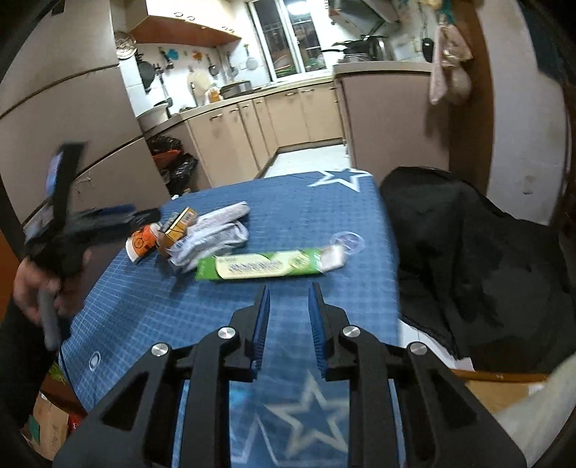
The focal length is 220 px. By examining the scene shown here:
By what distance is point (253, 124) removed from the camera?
1.819m

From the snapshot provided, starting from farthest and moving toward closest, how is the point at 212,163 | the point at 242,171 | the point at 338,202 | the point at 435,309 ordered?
the point at 242,171 > the point at 212,163 > the point at 435,309 > the point at 338,202

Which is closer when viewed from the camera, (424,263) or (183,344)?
(183,344)

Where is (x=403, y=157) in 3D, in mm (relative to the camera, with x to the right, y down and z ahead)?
(540, -380, 904)

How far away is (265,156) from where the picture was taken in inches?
82.01

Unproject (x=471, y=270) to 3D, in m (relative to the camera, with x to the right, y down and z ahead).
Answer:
(0.567, 0.101, 0.510)

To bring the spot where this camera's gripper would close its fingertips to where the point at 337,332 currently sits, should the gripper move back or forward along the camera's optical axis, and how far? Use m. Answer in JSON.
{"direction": "back", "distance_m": 0.050}

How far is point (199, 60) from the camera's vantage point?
1.713m

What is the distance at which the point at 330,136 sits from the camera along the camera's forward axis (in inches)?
90.13

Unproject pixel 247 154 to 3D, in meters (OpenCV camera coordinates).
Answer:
(-0.348, -0.678, 1.693)

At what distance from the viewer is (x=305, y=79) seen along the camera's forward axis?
2.216 meters

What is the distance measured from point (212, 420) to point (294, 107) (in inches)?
101.27

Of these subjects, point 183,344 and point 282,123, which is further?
point 282,123

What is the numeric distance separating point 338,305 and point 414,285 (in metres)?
0.661

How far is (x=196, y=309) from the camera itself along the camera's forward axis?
24.5 cm

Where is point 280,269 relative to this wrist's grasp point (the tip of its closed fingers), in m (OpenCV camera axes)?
(-0.012, -0.002, 0.113)

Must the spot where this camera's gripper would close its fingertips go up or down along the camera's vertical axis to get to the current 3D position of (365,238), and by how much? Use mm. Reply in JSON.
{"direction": "up", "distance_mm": 36}

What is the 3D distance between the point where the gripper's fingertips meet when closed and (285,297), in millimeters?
106

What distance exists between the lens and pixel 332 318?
88 millimetres

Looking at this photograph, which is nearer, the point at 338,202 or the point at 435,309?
the point at 338,202

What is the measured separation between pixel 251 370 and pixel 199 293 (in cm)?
22.7

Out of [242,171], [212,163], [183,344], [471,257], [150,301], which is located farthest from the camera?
[242,171]

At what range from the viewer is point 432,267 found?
0.626 meters

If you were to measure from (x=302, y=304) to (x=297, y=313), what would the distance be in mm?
12

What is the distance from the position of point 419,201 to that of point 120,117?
109.5 cm

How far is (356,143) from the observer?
92.5 cm

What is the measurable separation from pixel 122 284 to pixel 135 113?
1351mm
